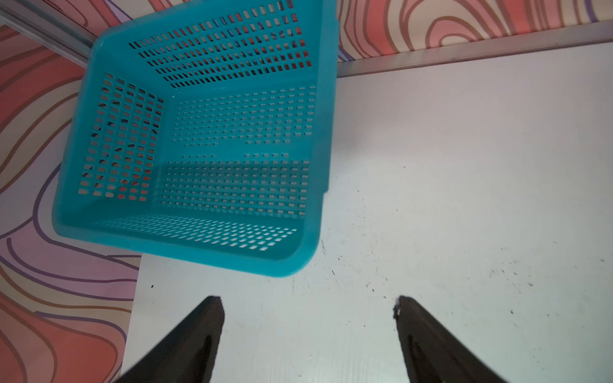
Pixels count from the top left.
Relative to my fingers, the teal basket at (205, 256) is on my left.
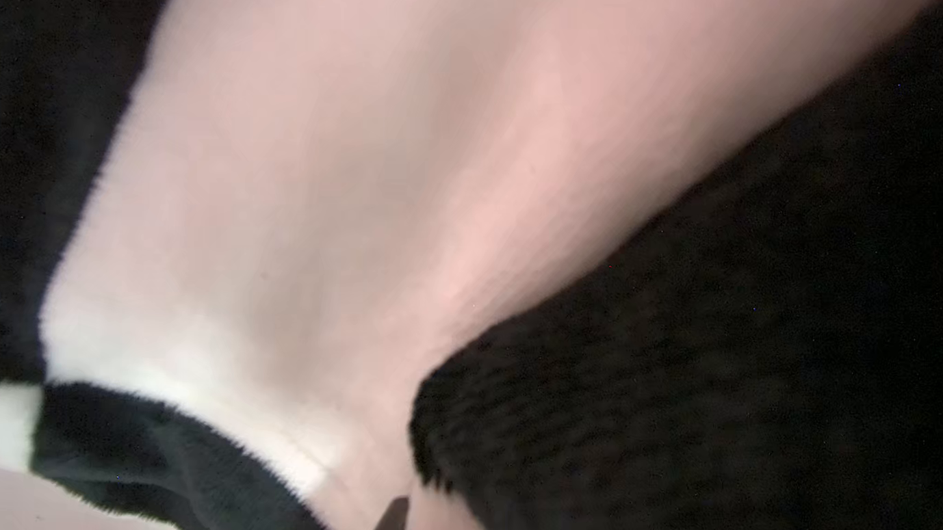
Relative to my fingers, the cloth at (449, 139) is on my left.
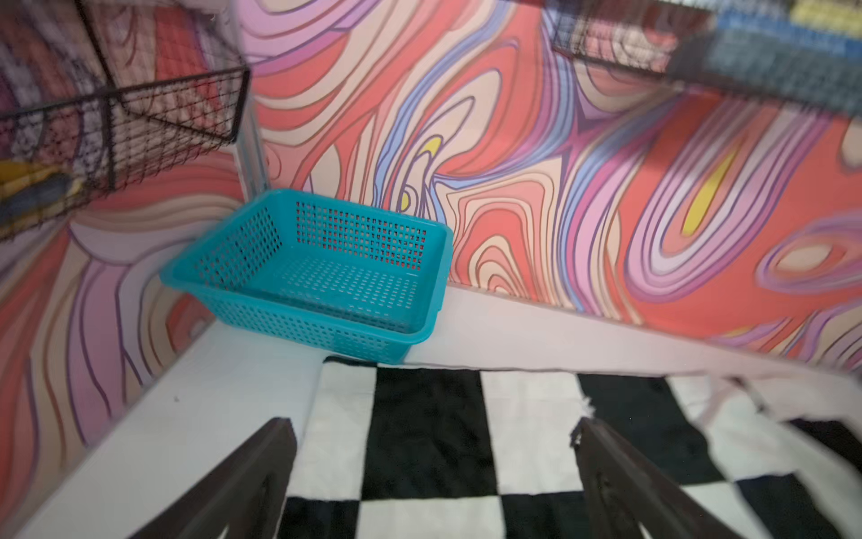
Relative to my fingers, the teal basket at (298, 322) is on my left.
